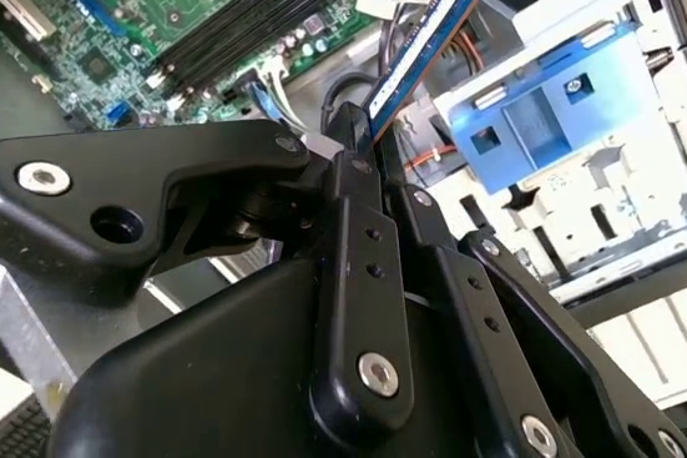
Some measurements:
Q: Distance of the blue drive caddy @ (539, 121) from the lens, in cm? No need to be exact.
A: 22
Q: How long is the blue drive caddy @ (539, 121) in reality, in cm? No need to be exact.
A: 8
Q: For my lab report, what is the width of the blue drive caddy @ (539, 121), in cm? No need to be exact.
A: 4
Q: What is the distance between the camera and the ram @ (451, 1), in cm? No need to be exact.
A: 14
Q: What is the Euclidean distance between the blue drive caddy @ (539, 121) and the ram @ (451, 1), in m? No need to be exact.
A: 0.10
